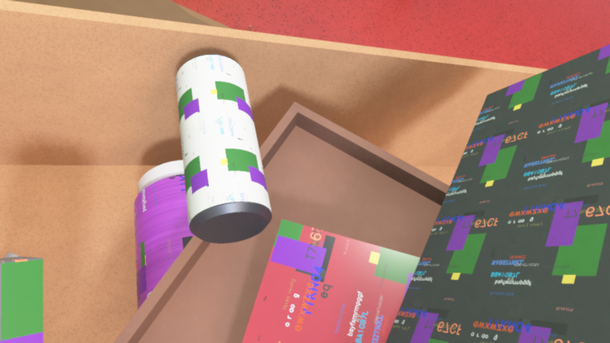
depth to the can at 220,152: 28.3 centimetres.
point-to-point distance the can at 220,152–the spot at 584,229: 20.2 centimetres.
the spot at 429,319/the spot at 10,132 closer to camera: The spot at 429,319.
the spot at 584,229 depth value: 20.1 centimetres.
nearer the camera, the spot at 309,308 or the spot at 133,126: The spot at 309,308.
